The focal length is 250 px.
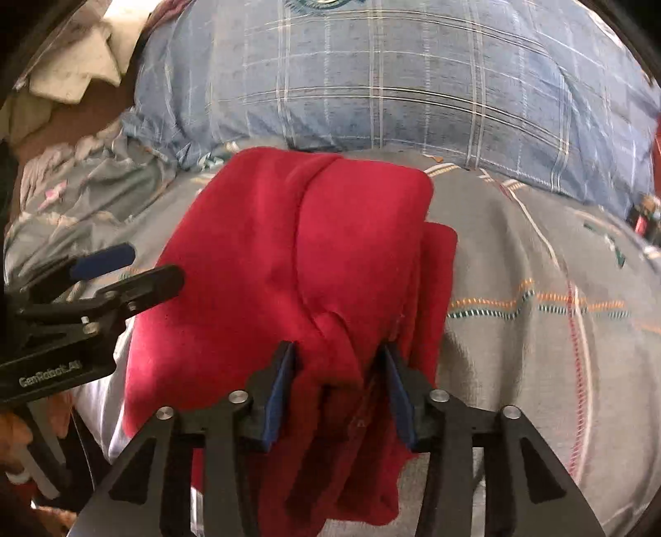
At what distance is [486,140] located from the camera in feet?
0.948

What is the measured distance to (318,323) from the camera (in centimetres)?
10.6

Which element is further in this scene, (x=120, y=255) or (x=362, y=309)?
(x=120, y=255)

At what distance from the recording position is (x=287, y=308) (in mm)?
117

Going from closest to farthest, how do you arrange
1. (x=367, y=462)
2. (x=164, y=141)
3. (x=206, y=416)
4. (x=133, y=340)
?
(x=206, y=416), (x=367, y=462), (x=133, y=340), (x=164, y=141)

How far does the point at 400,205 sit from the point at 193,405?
0.477ft

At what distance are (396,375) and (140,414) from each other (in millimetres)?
139

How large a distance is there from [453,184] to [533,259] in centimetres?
13.0

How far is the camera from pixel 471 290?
15.8cm

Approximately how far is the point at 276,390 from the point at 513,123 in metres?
0.432

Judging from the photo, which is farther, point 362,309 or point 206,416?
point 362,309

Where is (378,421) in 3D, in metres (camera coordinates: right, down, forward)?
(0.019, 0.062, 0.100)

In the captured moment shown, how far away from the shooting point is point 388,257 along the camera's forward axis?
113mm

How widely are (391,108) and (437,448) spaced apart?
40.0cm

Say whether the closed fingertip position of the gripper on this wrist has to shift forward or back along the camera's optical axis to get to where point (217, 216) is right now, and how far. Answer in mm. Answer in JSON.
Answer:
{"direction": "forward", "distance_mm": 25}

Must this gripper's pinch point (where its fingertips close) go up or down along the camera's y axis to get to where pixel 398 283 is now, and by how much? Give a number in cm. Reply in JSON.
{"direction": "up", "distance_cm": 3.6}

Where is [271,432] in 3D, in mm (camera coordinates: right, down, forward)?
(-19, 45, 65)

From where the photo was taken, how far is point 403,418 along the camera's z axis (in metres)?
0.072

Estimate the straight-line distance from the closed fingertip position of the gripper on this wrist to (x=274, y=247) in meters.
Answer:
0.066

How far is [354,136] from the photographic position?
14.10 inches

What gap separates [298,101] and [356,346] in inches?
15.67

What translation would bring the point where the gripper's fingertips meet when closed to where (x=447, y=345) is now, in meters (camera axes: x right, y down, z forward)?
(0.065, 0.001, 0.008)

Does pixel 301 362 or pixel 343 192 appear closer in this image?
pixel 301 362

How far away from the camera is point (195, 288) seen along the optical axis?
12.8 cm

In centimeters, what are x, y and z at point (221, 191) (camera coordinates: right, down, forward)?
(-8.5, -6.8, 16.7)

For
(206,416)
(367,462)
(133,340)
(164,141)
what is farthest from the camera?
(164,141)

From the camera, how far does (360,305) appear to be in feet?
0.346
